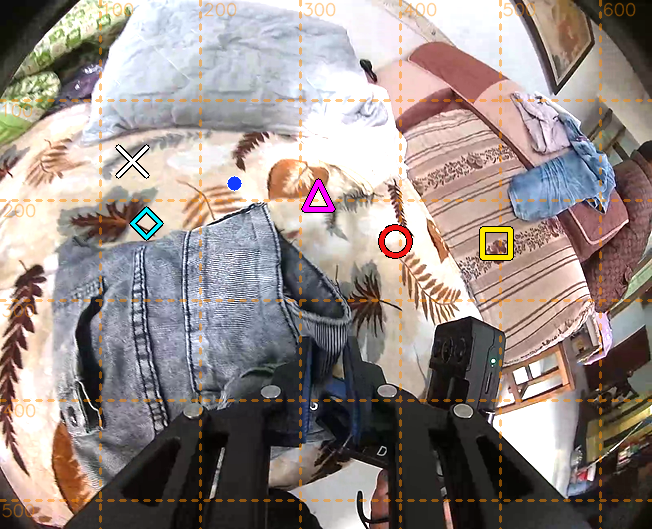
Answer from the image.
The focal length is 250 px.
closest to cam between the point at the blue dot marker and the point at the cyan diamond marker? The point at the cyan diamond marker.
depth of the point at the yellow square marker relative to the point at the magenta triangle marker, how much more Approx. 65 millimetres.
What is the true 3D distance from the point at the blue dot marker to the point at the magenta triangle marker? Approx. 150 millimetres.
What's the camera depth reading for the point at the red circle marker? Approx. 459 millimetres.
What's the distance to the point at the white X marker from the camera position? Approx. 275 millimetres.
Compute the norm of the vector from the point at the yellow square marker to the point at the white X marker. Approx. 759 millimetres.
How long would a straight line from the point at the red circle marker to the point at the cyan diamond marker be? Approx. 414 millimetres.
